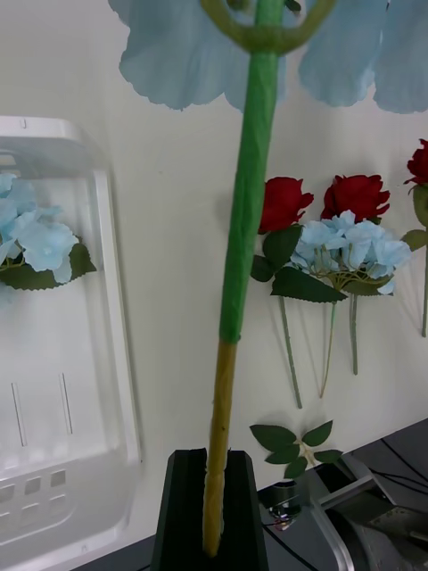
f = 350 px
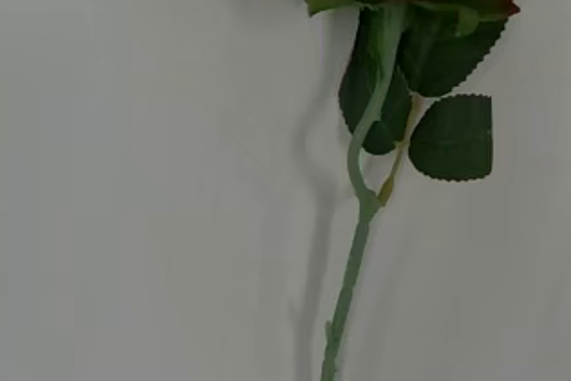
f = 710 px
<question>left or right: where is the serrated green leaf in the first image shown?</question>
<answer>Right.</answer>
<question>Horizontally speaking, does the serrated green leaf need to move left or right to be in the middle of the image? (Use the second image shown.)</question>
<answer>Left.</answer>
